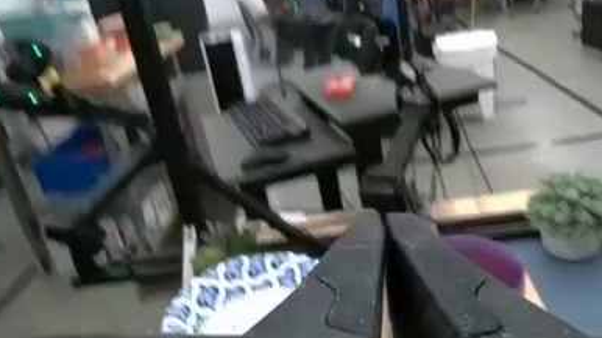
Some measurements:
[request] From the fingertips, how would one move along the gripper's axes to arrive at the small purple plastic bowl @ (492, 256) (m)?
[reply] Relative to the jaws and in their own frame, the small purple plastic bowl @ (492, 256) is 0.146 m right, 0.233 m down and 0.350 m forward.
